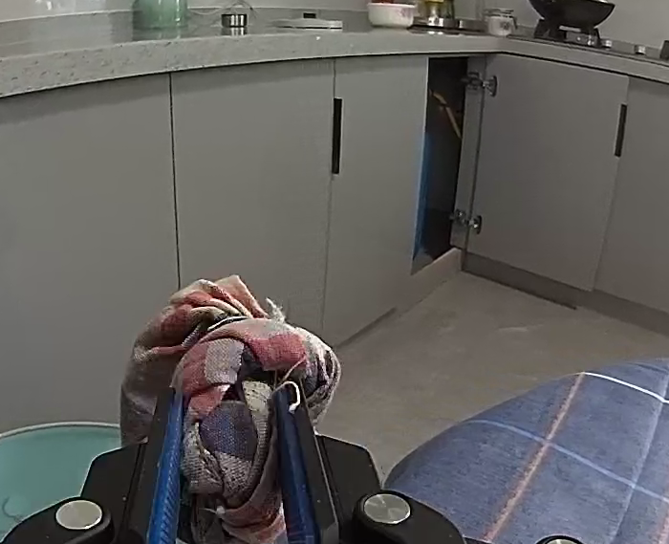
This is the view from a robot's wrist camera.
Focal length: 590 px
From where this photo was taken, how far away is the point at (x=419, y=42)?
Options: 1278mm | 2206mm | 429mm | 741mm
1278mm
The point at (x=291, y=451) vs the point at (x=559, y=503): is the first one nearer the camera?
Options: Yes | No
Yes
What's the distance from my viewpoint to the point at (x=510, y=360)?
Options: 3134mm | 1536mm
1536mm
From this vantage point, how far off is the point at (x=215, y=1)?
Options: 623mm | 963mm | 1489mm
1489mm
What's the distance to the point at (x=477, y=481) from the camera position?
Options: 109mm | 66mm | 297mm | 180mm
297mm
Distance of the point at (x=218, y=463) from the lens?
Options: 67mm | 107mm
107mm
